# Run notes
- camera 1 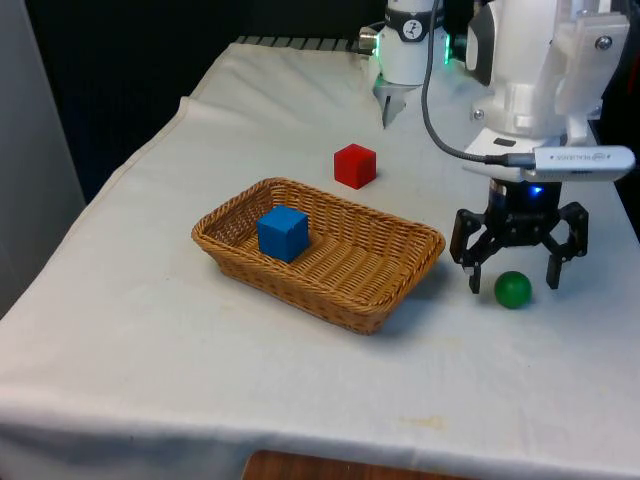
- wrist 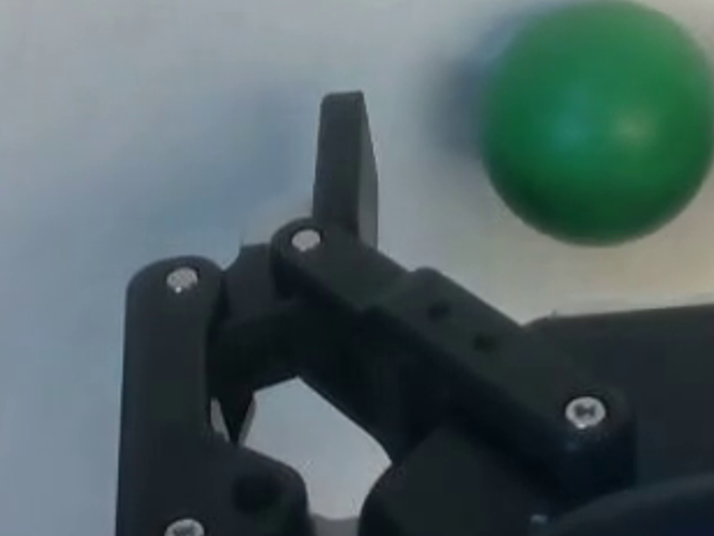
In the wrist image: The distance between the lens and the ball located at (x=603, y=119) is 0.23 m.
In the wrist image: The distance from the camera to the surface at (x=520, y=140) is 0.24 m.
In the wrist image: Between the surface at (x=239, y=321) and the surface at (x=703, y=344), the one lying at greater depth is the surface at (x=239, y=321).
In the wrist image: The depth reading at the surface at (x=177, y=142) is 0.28 m.
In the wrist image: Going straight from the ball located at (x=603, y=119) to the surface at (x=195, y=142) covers 0.09 m.
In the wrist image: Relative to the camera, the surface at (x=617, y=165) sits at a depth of 0.23 m.
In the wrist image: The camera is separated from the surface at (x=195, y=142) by 0.28 m.
